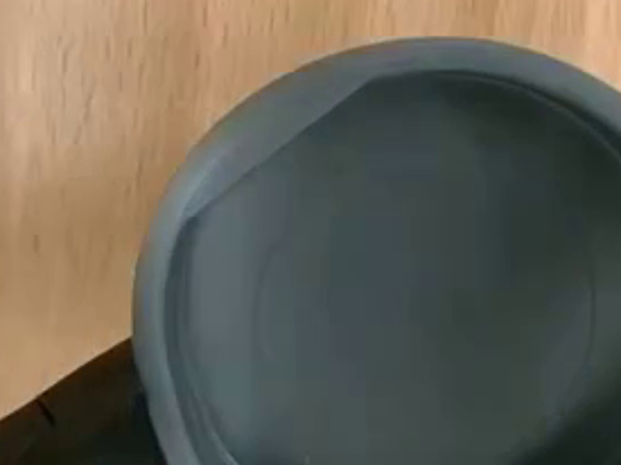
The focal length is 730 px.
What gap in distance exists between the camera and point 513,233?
0.280ft

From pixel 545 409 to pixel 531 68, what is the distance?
40 mm

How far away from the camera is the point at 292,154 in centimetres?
8.5

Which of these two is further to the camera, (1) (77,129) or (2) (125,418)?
(1) (77,129)

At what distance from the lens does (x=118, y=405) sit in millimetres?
75

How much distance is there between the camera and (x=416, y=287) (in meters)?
0.088

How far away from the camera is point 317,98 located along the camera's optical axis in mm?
78

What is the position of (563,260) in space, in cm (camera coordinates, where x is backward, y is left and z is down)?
(-8.5, -3.0, 0.3)

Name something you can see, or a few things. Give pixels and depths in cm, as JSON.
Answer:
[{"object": "grey can", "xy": [434, 303], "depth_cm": 8.8}, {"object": "round wall", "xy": [168, 411], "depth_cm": 8.0}]

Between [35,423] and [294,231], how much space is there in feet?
0.111

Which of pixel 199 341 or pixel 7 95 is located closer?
pixel 199 341

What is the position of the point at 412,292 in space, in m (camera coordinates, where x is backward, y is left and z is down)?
(-0.088, -0.012, 0.007)

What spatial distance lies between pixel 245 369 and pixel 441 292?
0.025 meters

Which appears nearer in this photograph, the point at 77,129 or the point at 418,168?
the point at 418,168

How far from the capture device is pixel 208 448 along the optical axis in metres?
0.086

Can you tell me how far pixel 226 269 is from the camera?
0.087 metres

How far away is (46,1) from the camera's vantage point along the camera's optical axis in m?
0.145

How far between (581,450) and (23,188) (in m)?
0.114
